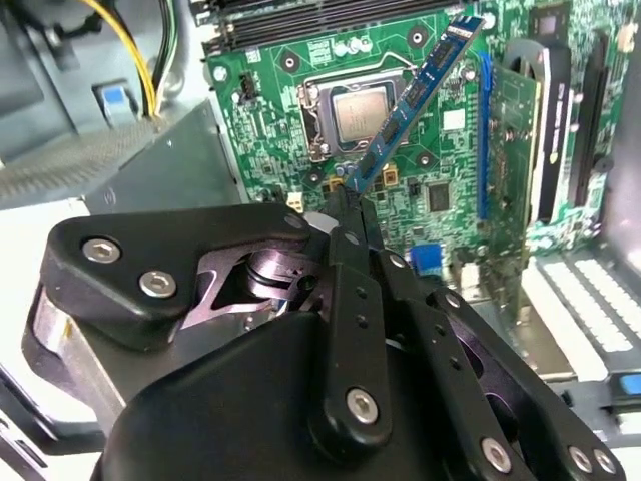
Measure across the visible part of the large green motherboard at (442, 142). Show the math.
True size ≈ 24.8 cm
Opposite edges: (228, 142), (611, 142)
Size in the image = 611 − 228 = 383 px
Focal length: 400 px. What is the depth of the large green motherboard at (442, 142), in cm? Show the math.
Depth = focal length × true size / size in the image = 400 × 24.8 / 383 = 25.9 cm
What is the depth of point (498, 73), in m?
0.211
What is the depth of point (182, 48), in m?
0.243
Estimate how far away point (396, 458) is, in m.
0.067
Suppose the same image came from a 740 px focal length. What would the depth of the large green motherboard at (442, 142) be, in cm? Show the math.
Depth = focal length × true size / size in the image = 740 × 24.8 / 383 = 47.9 cm
